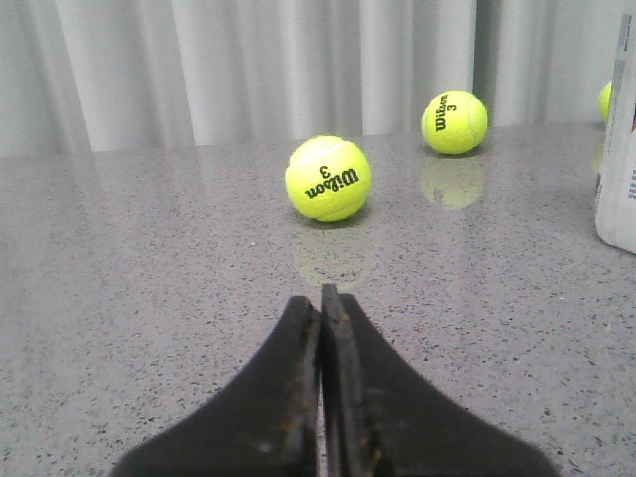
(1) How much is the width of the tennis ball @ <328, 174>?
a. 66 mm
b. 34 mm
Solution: a.
